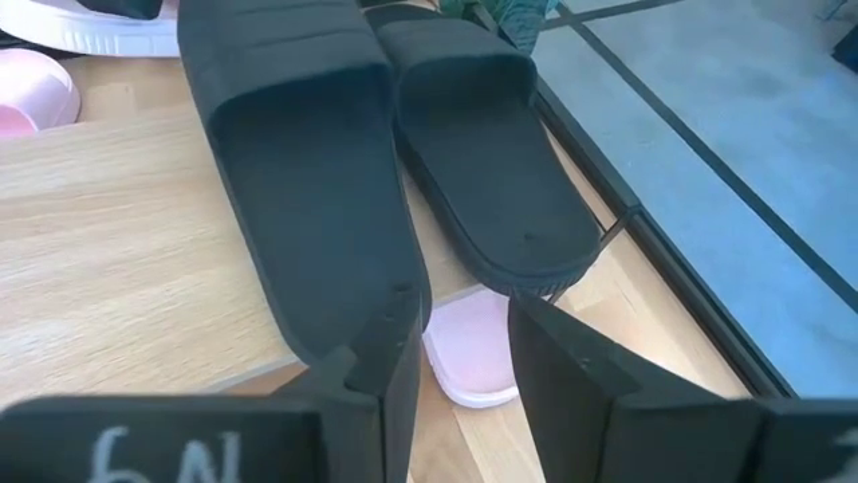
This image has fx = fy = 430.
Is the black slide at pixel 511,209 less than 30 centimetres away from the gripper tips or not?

yes

